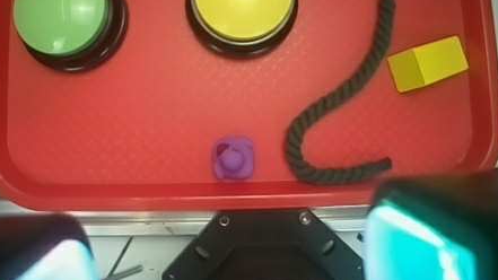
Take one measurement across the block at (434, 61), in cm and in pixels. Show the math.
Actual span: about 6.5 cm
Endpoints: (392, 76), (464, 52)
Apparent span = sqrt((464 - 392)^2 + (76 - 52)^2) = 76 px
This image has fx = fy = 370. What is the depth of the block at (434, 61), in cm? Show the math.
Distance from the camera = focal length * actual span / apparent span = 370 * 6.5 / 76 = 31.6 cm
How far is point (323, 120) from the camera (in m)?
0.309
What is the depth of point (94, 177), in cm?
29.9
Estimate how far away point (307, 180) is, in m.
0.300
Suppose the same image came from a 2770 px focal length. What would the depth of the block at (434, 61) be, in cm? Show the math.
Distance from the camera = focal length * actual span / apparent span = 2770 * 6.5 / 76 = 236.9 cm
